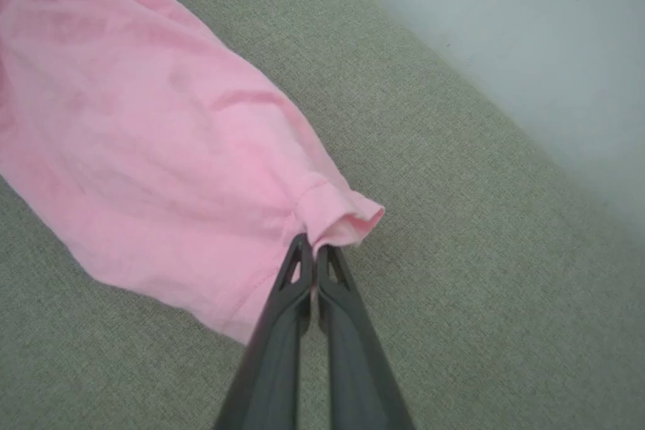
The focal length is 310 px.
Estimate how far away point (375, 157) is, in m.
0.239
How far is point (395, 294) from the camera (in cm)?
20.6
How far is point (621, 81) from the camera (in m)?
0.274
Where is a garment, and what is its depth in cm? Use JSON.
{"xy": [142, 136], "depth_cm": 14.4}
